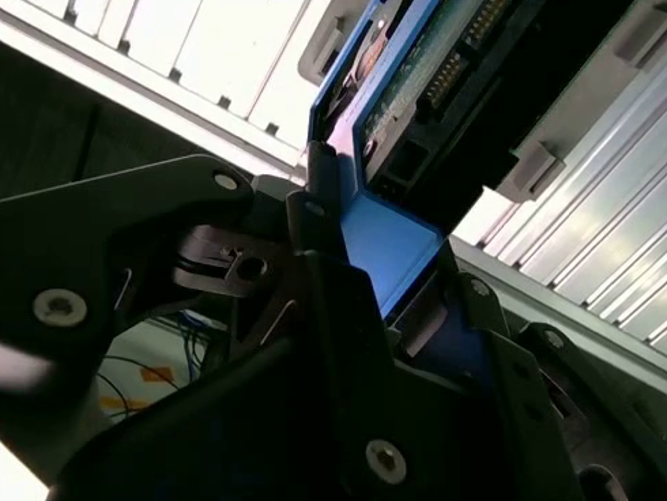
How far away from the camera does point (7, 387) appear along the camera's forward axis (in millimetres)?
67

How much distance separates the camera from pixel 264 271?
11.2 centimetres

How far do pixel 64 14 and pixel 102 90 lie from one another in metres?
0.055

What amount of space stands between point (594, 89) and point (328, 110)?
0.813 ft

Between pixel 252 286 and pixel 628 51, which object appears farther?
pixel 628 51

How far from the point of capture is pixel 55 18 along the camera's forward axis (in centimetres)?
36.9

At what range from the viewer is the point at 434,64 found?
12.4cm

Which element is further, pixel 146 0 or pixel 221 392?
pixel 146 0

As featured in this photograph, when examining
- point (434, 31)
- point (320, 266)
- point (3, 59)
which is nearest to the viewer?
point (320, 266)

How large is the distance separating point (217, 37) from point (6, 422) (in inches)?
13.98

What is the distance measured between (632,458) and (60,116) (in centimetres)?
139.4

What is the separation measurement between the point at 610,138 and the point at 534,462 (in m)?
0.388

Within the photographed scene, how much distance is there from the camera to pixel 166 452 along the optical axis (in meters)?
0.061

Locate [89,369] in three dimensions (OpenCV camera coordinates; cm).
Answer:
(-3.2, 1.6, 7.0)

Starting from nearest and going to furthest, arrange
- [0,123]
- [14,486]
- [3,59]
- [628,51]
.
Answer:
1. [14,486]
2. [628,51]
3. [3,59]
4. [0,123]

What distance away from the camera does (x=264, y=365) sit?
0.079 meters

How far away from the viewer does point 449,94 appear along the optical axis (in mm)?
121

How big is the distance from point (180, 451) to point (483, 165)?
0.303ft

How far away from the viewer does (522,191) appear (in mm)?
397

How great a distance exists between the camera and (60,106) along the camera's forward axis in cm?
124.1

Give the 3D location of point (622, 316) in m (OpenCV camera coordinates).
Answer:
(0.264, 0.060, 0.491)

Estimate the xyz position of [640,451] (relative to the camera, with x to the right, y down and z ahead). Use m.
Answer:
(0.057, 0.037, 0.100)

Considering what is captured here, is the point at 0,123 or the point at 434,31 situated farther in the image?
the point at 0,123
